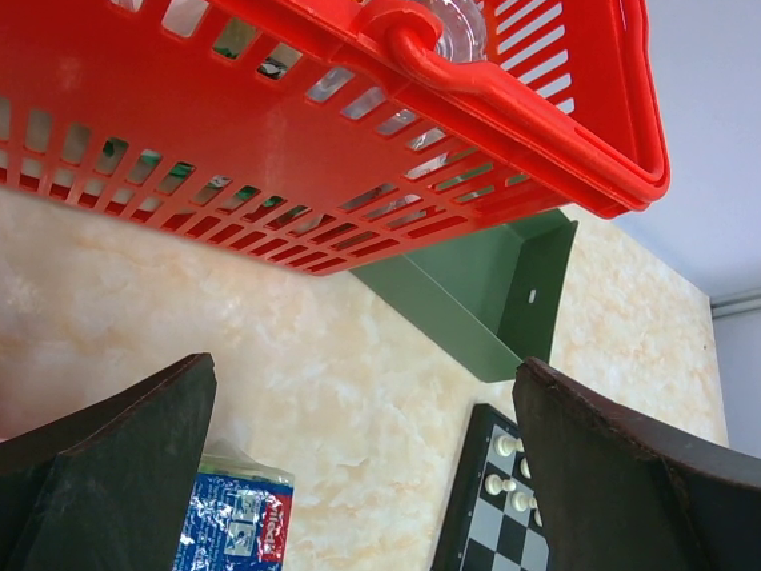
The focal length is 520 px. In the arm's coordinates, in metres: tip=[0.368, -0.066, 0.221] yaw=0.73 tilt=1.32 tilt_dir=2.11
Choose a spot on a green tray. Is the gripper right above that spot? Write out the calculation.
Green tray: pixel (481, 292)
Spot straight below the gripper: (157, 441)
Gap right in the image ≈ 0.282 m
Gap up in the image ≈ 0.161 m
Image right, in the arm's axes = (cos(yaw), sin(yaw)) = (cos(0.73), sin(0.73)) = (0.745, 0.667)
Image up, in the arm's axes = (-sin(yaw), cos(yaw)) = (-0.667, 0.745)
Move = gap right * image right + gap up * image up = 0.282 * (0.745, 0.667) + 0.161 * (-0.667, 0.745) = (0.103, 0.308) m
Goal = tip + move = (0.368, -0.066) + (0.103, 0.308) = (0.471, 0.242) m
Distance to move = sqrt(0.103^2 + 0.308^2) = 0.325 m
Lined up (within 0.02 m)? 0.325 >= 0.02, so no
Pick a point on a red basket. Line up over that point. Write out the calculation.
Red basket: pixel (292, 183)
Spot straight below the gripper: (157, 441)
Gap right in the image ≈ 0.010 m
Gap up in the image ≈ 0.107 m
Image right, in the arm's axes = (cos(yaw), sin(yaw)) = (cos(0.73), sin(0.73)) = (0.745, 0.667)
Image up, in the arm's axes = (-sin(yaw), cos(yaw)) = (-0.667, 0.745)
Move = gap right * image right + gap up * image up = 0.010 * (0.745, 0.667) + 0.107 * (-0.667, 0.745) = (-0.064, 0.086) m
Goal = tip + move = (0.368, -0.066) + (-0.064, 0.086) = (0.304, 0.020) m
Distance to move = sqrt((-0.064)^2 + 0.086^2) = 0.107 m
Lined up already (within 0.02 m)? 0.107 >= 0.02, so no
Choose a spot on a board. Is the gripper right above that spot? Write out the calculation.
Board: pixel (491, 570)
Spot straight below the gripper: (157, 441)
Gap right in the image ≈ 0.262 m
Gap up in the image ≈ -0.080 m
Image right, in the arm's axes = (cos(yaw), sin(yaw)) = (cos(0.73), sin(0.73)) = (0.745, 0.667)
Image up, in the arm's axes = (-sin(yaw), cos(yaw)) = (-0.667, 0.745)
Move = gap right * image right + gap up * image up = 0.262 * (0.745, 0.667) + (-0.080) * (-0.667, 0.745) = (0.249, 0.115) m
Goal = tip + move = (0.368, -0.066) + (0.249, 0.115) = (0.617, 0.049) m
Distance to move = sqrt(0.249^2 + 0.115^2) = 0.274 m
Lined up (within 0.02 m)? 0.274 >= 0.02, so no
